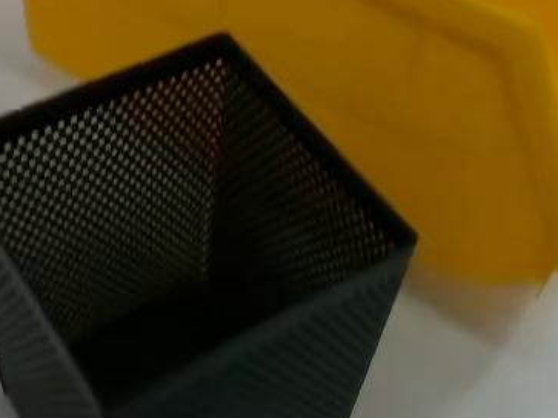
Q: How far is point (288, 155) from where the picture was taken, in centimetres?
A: 21.5 centimetres.
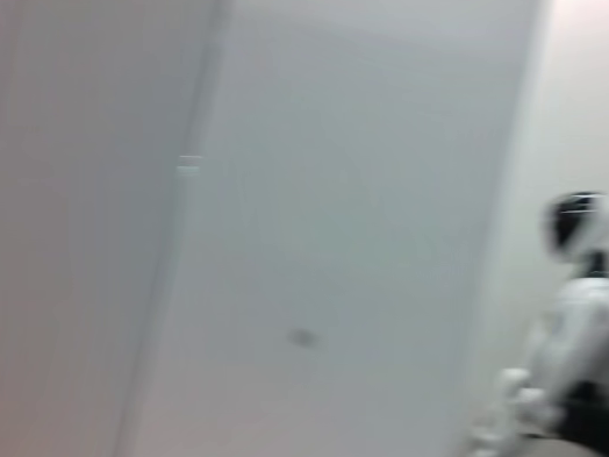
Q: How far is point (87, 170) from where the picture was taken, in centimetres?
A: 77.1 centimetres.
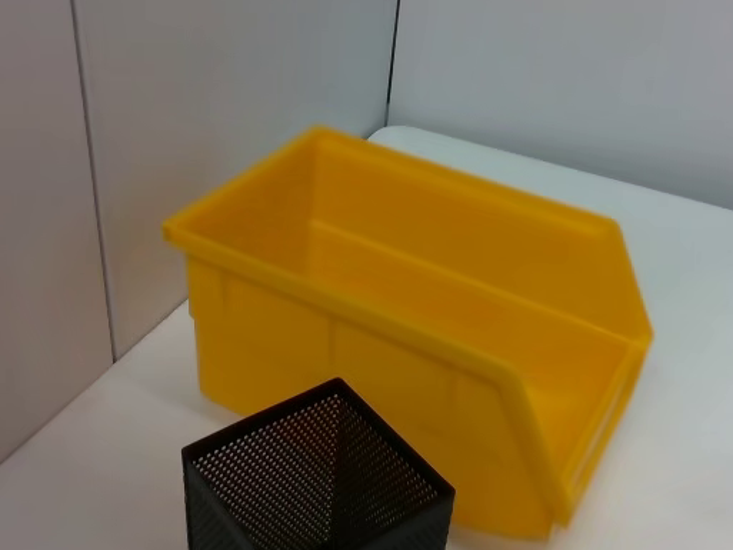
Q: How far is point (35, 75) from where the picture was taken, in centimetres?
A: 37.8 centimetres.
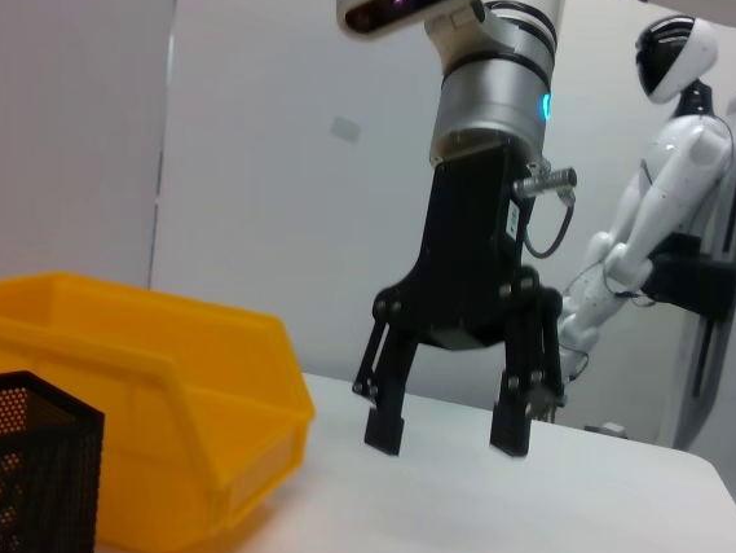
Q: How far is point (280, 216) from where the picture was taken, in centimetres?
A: 84.5 centimetres.
